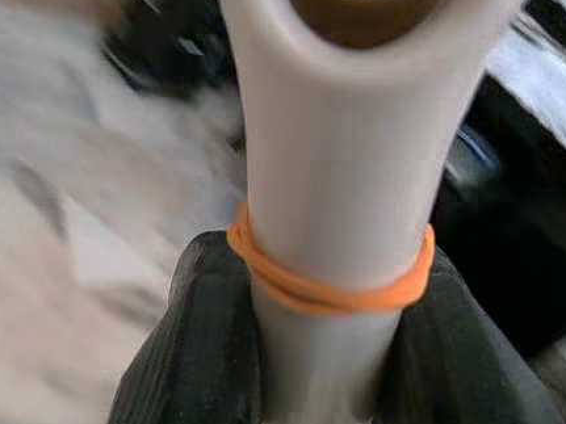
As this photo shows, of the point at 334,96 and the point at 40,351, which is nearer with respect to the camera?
the point at 334,96

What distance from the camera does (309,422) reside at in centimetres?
8.1

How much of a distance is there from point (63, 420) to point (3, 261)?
0.313 m

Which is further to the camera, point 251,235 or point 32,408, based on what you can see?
point 32,408

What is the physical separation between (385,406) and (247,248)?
34mm

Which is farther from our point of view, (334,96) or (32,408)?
(32,408)

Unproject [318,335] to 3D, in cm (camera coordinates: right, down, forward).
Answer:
(0.4, 1.5, 6.6)

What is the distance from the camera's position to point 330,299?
0.062 metres

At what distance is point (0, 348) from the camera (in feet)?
2.772

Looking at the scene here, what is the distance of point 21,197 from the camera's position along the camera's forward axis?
1078 millimetres

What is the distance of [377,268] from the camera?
0.061m

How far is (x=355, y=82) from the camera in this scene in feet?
0.205

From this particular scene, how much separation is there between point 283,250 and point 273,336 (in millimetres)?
15

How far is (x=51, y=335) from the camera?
90.2cm

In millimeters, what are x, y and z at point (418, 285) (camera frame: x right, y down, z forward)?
(16, 9, 65)

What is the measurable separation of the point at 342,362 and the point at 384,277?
15 millimetres

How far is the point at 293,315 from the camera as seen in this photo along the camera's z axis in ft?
0.214

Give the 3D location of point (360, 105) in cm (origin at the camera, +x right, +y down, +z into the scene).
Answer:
(0.9, -1.2, 6.3)

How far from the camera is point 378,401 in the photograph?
8.3 cm
